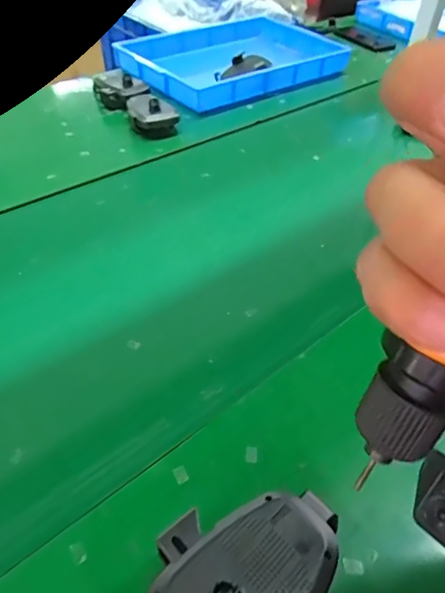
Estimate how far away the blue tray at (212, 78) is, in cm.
90.6
